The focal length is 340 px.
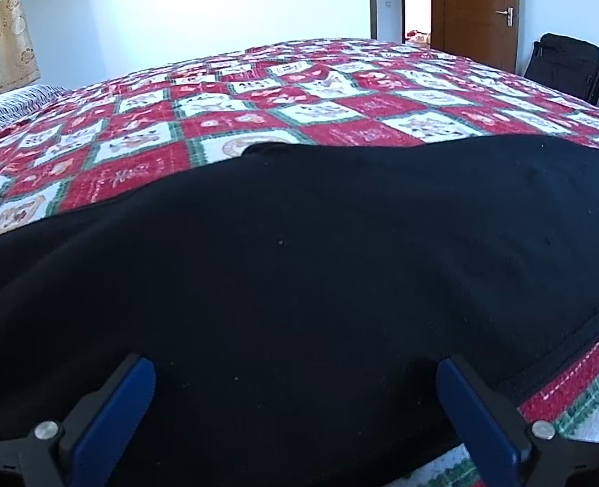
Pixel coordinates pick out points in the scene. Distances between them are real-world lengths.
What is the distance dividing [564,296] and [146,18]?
2.45m

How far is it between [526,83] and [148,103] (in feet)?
2.70

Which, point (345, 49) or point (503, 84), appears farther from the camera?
point (345, 49)

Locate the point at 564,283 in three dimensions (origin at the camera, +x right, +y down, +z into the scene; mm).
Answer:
(128, 17, 127)

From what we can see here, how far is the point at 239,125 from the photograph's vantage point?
11.64 inches

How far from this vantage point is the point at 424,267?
13.2cm

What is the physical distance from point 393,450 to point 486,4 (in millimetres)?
3008

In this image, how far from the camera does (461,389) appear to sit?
8.2 cm

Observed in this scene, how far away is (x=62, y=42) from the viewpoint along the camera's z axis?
1.53m

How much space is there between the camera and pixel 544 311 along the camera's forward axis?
0.384 ft

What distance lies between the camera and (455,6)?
218.0cm

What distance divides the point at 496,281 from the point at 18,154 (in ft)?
1.89

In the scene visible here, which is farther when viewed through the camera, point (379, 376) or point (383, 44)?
point (383, 44)

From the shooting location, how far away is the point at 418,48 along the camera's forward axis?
3.311 ft

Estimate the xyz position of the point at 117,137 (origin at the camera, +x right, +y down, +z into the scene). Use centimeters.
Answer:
(-19.2, -11.4, 31.2)

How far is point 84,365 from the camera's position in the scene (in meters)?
0.10

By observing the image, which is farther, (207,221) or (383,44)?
(383,44)
